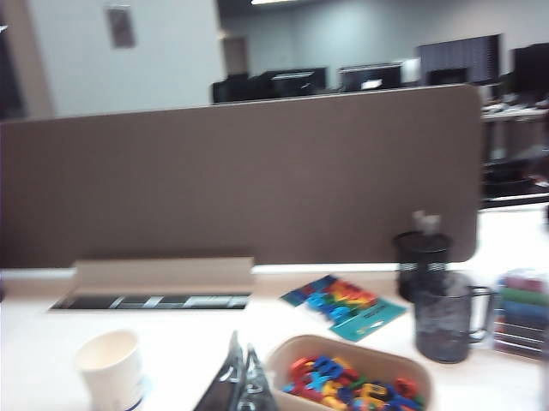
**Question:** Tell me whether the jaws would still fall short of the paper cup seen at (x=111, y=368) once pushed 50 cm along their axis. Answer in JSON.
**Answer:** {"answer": false}

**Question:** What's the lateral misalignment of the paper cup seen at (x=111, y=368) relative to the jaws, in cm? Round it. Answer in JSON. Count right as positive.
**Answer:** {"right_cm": -18}

